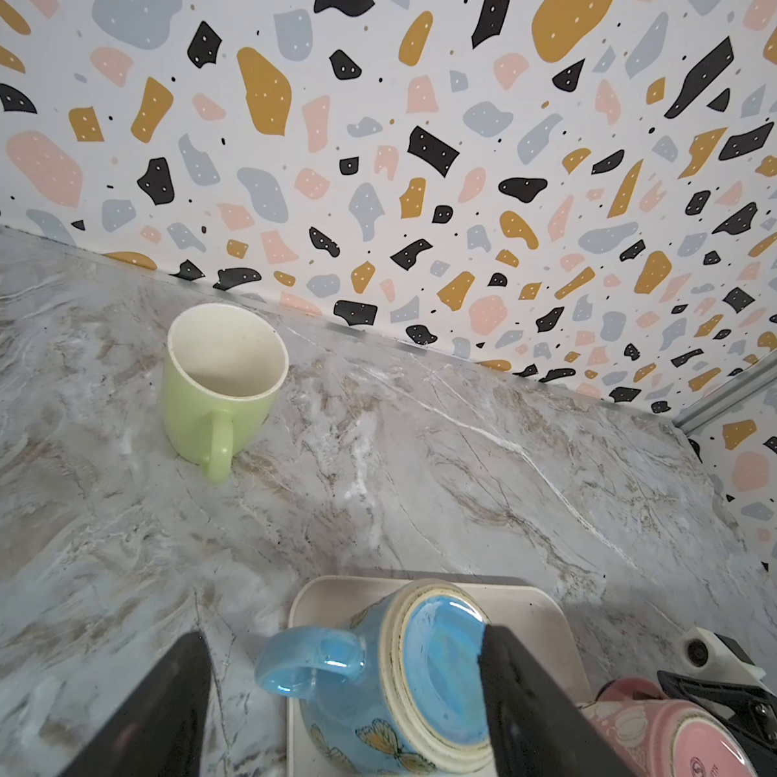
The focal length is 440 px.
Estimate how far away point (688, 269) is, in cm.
55.6
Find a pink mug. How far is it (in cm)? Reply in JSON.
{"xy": [665, 735], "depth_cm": 22.2}
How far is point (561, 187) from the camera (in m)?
0.46
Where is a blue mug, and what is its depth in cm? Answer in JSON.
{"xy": [385, 684], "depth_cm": 21.0}
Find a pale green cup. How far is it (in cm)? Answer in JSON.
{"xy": [225, 368], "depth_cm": 35.4}
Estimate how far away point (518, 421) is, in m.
0.57
